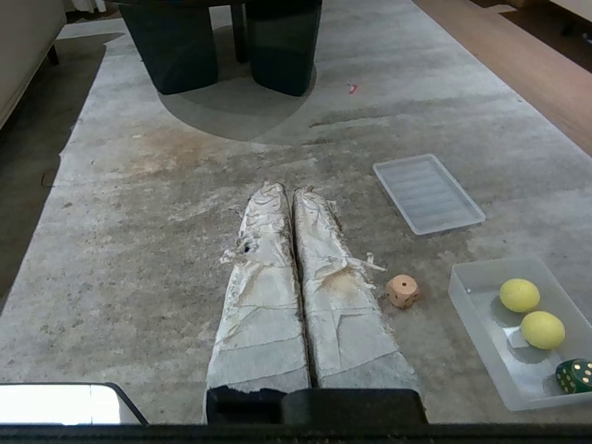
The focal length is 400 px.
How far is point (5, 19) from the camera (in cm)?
124.6
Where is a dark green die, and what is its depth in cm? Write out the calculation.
Pixel: (580, 376)
Opposite edges: (578, 357), (583, 392)
Span in pixels = sqrt((583 - 578)^2 + (392 - 357)^2) = 35 px
Real span ≈ 5.5 cm
Depth = focal length * real span / span in pixels = 400 * 5.5 / 35 = 62.9 cm
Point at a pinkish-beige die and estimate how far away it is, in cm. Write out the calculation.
Pixel: (401, 290)
Opposite edges: (392, 278), (412, 303)
Span in pixels = sqrt((412 - 392)^2 + (303 - 278)^2) = 32 px
Real span ≈ 6.3 cm
Depth = focal length * real span / span in pixels = 400 * 6.3 / 32 = 78.8 cm
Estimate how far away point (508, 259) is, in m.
0.80
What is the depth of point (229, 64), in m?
1.64
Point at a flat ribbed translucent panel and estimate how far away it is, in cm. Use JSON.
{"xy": [427, 192], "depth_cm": 103.6}
